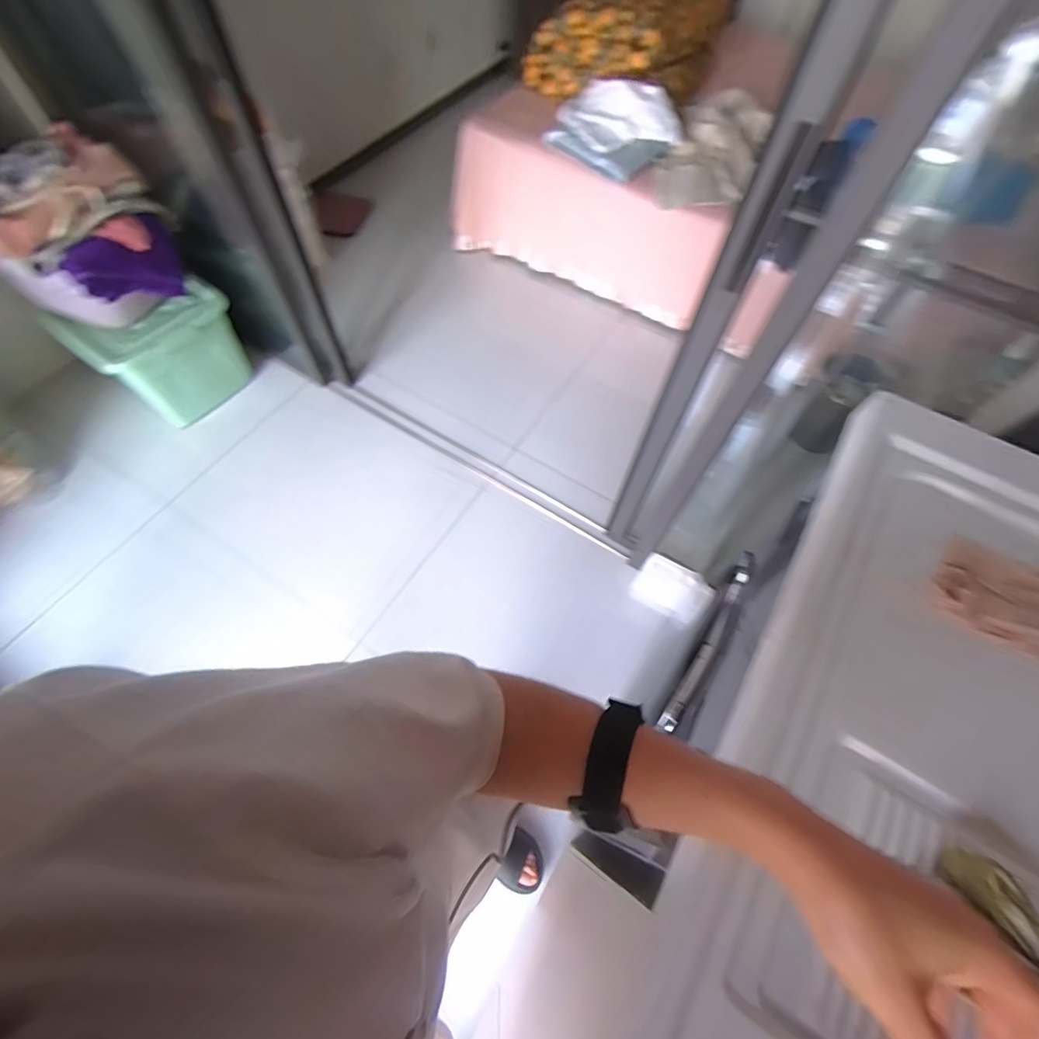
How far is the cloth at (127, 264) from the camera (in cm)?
137.9
